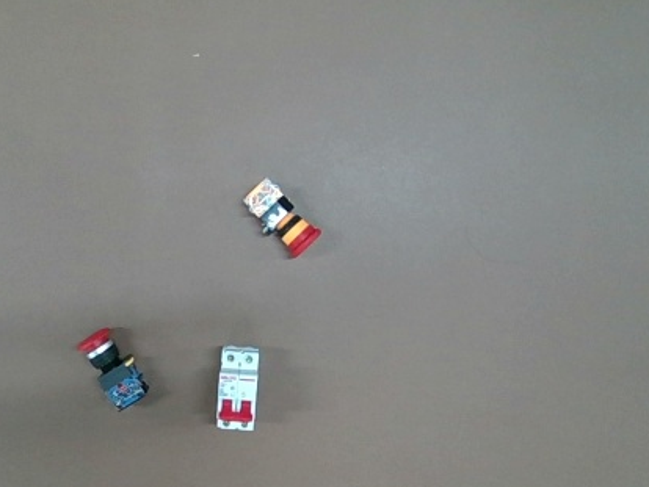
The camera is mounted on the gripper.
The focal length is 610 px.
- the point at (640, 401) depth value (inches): 25.7
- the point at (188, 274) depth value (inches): 23.7
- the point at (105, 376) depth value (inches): 22.2
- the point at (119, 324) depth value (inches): 23.4
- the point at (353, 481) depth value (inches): 24.6
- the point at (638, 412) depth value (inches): 25.7
